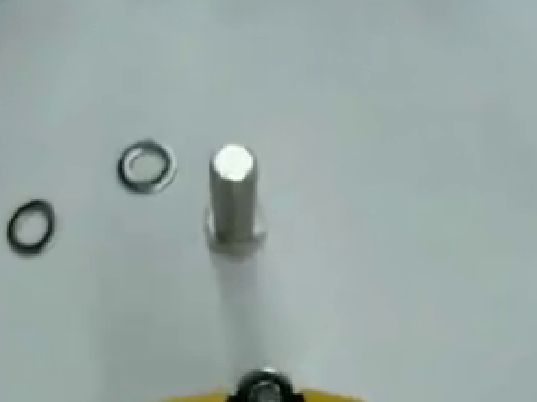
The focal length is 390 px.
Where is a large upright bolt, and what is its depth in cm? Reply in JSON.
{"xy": [231, 192], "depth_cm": 15.6}
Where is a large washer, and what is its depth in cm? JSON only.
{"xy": [144, 166], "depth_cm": 22.6}
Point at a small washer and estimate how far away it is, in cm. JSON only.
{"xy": [266, 397], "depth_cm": 12.5}
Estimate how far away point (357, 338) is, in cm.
18.9
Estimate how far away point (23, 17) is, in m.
0.29
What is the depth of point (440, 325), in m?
0.19
